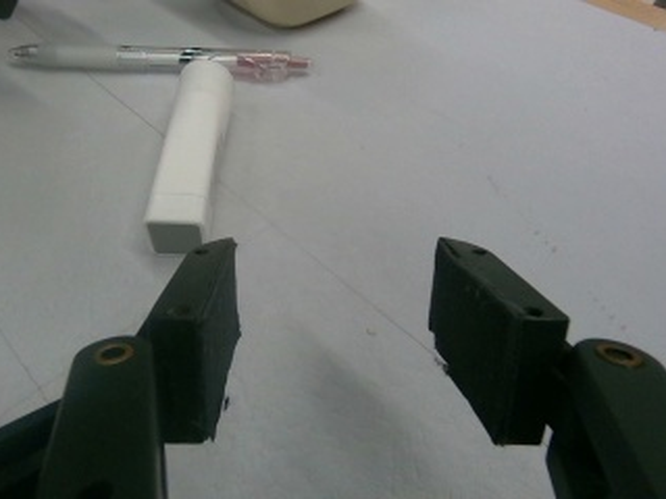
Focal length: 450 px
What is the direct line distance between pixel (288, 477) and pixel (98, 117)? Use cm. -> Straight-line distance, pixel (288, 477) to pixel (98, 117): 17.0cm.
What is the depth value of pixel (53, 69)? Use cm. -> Looking through the camera, pixel (53, 69) is about 21.4cm away.
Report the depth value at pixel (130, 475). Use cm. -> The camera depth at pixel (130, 475) is 4.5cm.
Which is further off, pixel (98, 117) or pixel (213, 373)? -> Comparing how far pixel (98, 117) and pixel (213, 373) are from the camera, the farther is pixel (98, 117).
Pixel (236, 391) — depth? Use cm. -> Pixel (236, 391) lies at roughly 13.0cm from the camera.
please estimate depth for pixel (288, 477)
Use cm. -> In this image, the depth of pixel (288, 477) is roughly 11.8cm.
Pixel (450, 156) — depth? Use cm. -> By my estimate, pixel (450, 156) is 20.6cm from the camera.
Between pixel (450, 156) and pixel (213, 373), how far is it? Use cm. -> The straight-line distance between pixel (213, 373) and pixel (450, 156) is 16.2cm.
